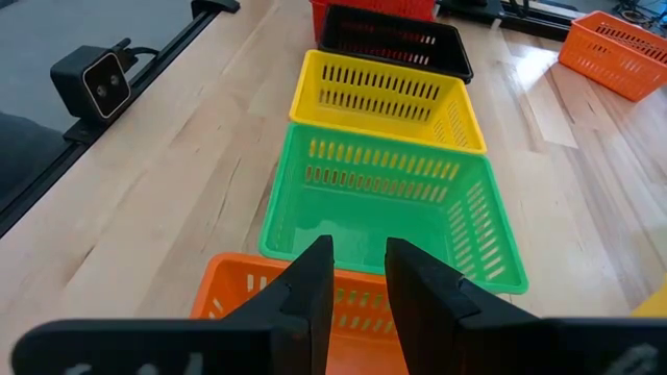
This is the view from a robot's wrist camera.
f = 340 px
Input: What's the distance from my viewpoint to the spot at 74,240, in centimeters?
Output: It's 22.3 centimeters away.
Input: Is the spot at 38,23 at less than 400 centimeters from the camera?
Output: yes
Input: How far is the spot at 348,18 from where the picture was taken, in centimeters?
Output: It's about 39.7 centimeters away.
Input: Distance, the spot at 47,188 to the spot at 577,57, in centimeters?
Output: I get 66.4 centimeters.
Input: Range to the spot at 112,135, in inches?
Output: Looks like 11.3 inches.
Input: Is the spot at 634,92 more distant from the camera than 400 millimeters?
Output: yes
